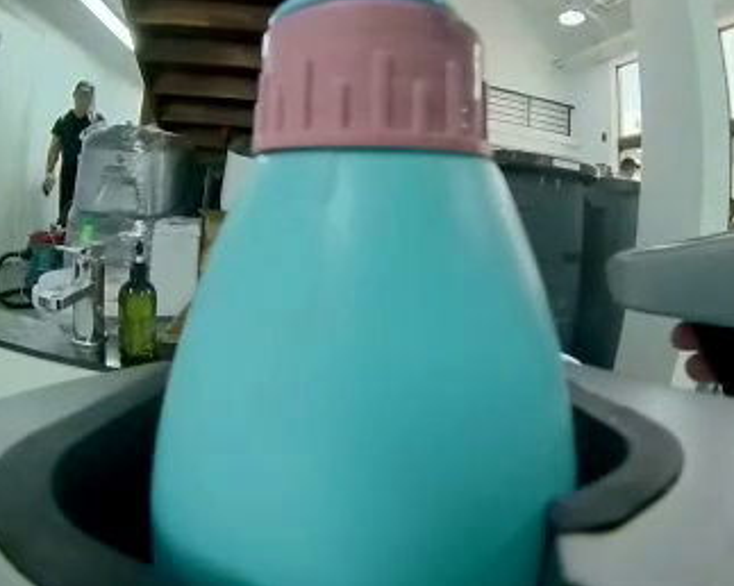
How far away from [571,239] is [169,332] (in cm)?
125.6

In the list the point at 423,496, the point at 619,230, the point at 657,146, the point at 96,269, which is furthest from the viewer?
the point at 619,230

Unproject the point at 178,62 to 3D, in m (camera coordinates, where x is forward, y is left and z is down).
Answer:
(1.638, 1.206, -1.384)

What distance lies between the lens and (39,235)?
1.78 m

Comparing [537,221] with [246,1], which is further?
[246,1]

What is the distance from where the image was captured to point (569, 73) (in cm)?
638.0

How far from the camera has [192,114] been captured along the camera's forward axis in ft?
6.87

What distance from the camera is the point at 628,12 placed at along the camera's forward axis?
4.04 m

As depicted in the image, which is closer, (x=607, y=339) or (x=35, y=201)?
(x=607, y=339)

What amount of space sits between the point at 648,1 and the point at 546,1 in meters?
6.93

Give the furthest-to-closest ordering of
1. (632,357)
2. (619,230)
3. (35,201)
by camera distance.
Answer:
(35,201) > (619,230) > (632,357)

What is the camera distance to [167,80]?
180.2cm

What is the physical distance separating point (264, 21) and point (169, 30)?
652mm

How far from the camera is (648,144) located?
91.1cm

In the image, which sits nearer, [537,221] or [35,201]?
[537,221]

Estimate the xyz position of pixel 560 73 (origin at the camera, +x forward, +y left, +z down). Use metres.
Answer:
(6.283, -4.649, -4.846)

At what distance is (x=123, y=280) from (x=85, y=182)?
56.4 centimetres

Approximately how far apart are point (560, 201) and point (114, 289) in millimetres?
1568

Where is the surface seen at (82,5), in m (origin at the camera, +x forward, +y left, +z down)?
(1.923, 2.820, -2.577)

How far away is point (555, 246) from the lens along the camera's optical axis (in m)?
1.06

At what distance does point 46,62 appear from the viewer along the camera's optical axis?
1831mm

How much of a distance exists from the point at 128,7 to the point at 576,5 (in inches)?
305.94

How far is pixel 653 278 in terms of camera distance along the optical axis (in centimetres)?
11.3
